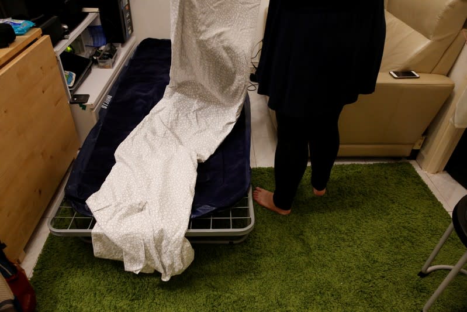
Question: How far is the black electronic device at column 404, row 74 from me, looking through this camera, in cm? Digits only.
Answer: 201.0

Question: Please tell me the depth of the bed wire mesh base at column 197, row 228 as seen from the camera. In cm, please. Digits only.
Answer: 183.9

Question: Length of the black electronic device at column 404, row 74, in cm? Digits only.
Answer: 13.5

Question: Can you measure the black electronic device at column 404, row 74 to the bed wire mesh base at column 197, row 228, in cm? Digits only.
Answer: 112.4

